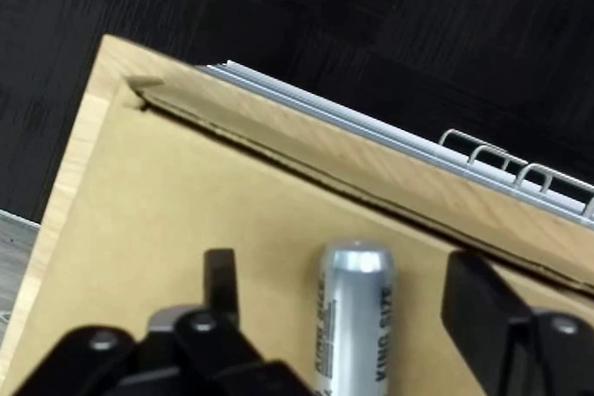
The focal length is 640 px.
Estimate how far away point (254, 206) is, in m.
0.186
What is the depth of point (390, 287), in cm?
17.7
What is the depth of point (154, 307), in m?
0.194
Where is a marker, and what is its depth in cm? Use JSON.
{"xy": [358, 327], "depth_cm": 17.3}
